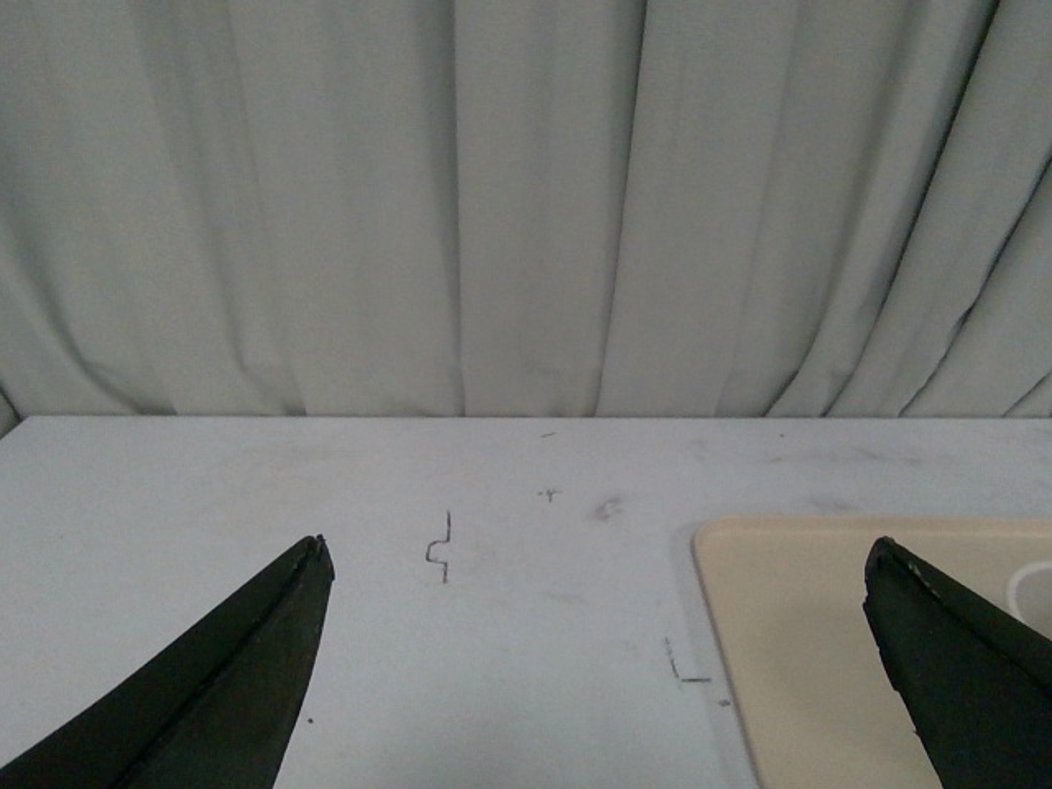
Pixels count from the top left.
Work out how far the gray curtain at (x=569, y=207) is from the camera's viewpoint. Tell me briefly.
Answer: It's roughly 45.7 cm from the lens.
